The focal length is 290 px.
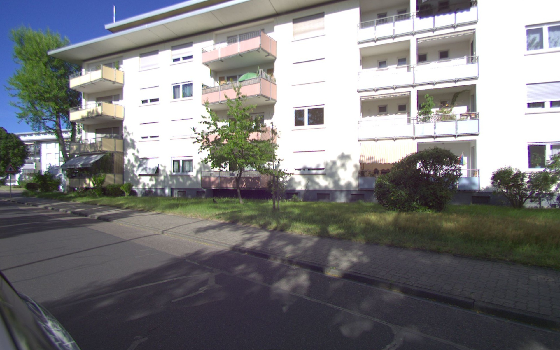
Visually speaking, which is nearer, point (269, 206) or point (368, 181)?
point (269, 206)

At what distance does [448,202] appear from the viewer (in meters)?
10.5

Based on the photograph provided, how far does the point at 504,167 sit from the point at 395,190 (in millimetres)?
7313

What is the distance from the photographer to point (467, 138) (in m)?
14.7

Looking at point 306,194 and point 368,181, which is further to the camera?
point 306,194

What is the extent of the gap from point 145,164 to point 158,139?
2.30 m

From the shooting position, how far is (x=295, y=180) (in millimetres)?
18171

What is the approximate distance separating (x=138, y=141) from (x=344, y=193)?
55.3ft

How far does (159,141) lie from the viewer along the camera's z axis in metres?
22.6

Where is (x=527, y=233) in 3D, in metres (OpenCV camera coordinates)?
(5.05, 1.16, 5.83)

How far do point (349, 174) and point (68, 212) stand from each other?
15.0 m

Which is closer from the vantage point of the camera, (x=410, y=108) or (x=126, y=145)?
(x=410, y=108)

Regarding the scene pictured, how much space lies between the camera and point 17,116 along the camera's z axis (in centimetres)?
2420

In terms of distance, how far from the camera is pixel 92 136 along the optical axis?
26.0m

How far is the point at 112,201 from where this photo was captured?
1904 cm

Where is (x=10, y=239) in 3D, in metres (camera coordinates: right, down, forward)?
(-6.75, 1.62, 7.42)

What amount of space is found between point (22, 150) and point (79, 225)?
214 ft

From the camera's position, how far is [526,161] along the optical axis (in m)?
13.8

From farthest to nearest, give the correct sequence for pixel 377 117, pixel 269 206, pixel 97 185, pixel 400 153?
1. pixel 97 185
2. pixel 377 117
3. pixel 400 153
4. pixel 269 206

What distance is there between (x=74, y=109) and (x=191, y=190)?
1468 cm

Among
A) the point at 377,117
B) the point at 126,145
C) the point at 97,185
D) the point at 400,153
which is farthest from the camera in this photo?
the point at 126,145

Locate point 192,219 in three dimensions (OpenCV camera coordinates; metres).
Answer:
(-3.08, 1.64, 10.80)

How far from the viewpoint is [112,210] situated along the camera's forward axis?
14.9 m
